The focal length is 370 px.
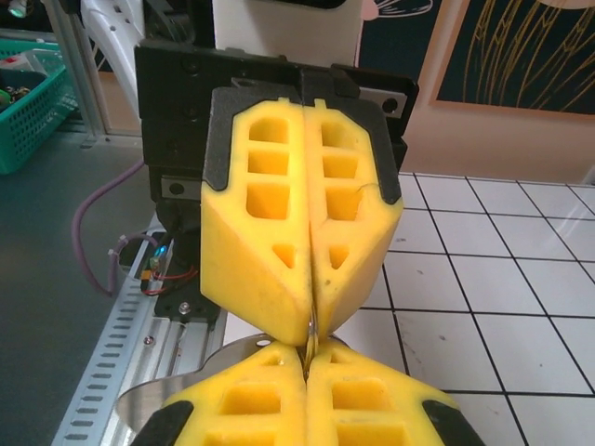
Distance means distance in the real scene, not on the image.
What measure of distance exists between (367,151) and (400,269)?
1.376 feet

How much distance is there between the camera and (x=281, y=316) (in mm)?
80

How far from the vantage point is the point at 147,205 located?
0.55 metres

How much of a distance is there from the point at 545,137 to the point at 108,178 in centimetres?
80.5

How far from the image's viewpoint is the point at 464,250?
535 millimetres

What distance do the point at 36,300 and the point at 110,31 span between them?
303mm

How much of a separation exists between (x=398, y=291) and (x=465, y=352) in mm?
102

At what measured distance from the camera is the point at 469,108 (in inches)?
26.51

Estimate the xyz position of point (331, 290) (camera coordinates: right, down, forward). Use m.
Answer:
(0.007, 0.013, 0.078)

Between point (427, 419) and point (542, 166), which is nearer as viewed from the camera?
point (427, 419)

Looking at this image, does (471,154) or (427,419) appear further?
(471,154)

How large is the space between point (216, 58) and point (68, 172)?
0.59 m

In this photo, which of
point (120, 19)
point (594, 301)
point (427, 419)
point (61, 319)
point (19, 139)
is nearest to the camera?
point (427, 419)

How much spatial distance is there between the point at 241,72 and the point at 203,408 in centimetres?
9.9

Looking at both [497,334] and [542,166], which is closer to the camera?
[497,334]

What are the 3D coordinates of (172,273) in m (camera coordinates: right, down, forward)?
(-0.150, 0.056, 0.441)

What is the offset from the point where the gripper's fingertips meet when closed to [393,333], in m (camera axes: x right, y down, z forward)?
(0.109, 0.088, 0.329)

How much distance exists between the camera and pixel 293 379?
0.07 m

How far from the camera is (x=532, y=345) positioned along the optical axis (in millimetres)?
425

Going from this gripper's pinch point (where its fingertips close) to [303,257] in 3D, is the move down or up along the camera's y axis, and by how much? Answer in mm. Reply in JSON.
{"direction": "up", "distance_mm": 28}

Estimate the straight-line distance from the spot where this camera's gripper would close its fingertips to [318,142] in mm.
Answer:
58

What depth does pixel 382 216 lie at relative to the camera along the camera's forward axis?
3.58 inches

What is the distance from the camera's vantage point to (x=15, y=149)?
55.7 cm

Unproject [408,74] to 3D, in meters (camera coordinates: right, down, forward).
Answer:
(0.194, -0.265, 0.635)

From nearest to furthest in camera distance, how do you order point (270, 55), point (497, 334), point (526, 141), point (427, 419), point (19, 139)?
point (427, 419) → point (270, 55) → point (497, 334) → point (19, 139) → point (526, 141)

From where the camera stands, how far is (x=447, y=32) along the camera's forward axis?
592mm

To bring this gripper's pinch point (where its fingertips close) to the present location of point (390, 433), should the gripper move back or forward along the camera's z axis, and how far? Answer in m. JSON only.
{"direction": "back", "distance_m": 0.035}
